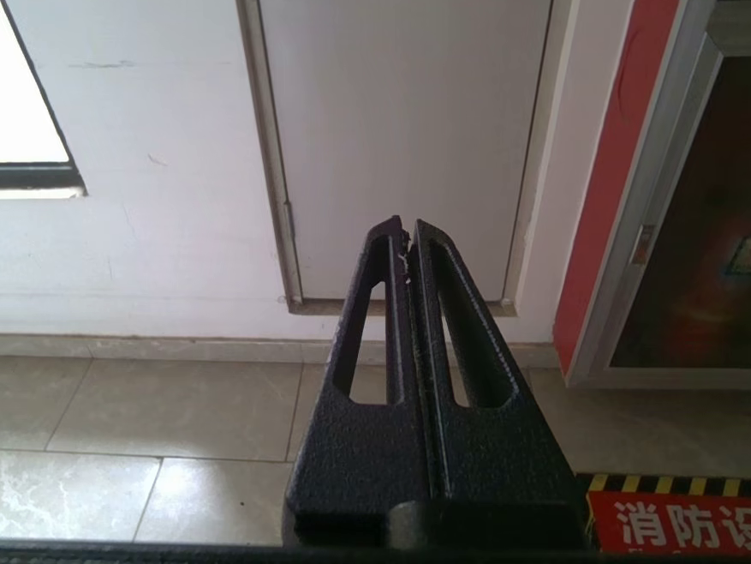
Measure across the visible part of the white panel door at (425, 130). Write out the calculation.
True size ~ 52.8 cm
Endpoints: (262, 130), (529, 130)
Size in pixels = 529 - 262 = 267 px
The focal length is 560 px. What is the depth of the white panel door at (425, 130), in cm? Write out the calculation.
Distance from the camera = focal length * true size / size in pixels = 560 * 52.8 / 267 = 110.7 cm
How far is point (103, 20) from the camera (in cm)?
97.4
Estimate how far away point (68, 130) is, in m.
1.122
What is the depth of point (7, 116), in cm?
119.8
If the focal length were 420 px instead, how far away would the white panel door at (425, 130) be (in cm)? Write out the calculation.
Distance from the camera = focal length * true size / size in pixels = 420 * 52.8 / 267 = 83.1 cm
